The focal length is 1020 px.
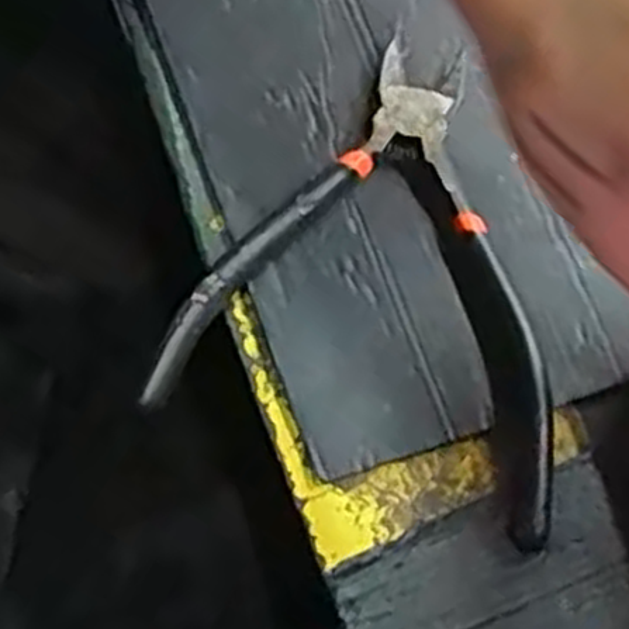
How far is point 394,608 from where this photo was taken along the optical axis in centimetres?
29.2

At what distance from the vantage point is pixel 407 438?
12.21 inches

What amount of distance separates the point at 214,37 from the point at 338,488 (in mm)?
162

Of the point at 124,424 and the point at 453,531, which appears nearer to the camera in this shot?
the point at 453,531

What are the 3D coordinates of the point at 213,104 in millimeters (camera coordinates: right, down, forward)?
(-33, -70, 351)

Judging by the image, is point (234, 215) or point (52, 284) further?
point (52, 284)

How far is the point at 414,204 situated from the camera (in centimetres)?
33.2

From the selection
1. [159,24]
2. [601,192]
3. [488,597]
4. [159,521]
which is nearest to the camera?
[601,192]

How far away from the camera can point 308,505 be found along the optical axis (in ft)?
1.00

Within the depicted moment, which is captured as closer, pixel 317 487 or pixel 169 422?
pixel 317 487

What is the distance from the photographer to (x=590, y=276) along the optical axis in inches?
12.55

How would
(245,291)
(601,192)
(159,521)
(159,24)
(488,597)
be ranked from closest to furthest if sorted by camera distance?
1. (601,192)
2. (488,597)
3. (245,291)
4. (159,24)
5. (159,521)

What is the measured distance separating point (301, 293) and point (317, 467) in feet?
0.18

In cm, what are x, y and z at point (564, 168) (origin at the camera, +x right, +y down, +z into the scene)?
(3.9, -2.3, 15.7)

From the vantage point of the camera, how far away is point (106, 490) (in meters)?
0.43

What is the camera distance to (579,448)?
303 mm

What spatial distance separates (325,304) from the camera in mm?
324

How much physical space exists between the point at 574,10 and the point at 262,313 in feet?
0.64

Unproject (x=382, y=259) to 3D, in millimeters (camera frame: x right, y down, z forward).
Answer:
(22, -18, 327)

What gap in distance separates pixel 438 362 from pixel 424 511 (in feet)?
0.15

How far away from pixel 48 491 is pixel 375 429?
0.563 ft

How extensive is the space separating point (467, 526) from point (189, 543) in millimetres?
169

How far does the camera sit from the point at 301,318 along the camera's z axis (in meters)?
0.32
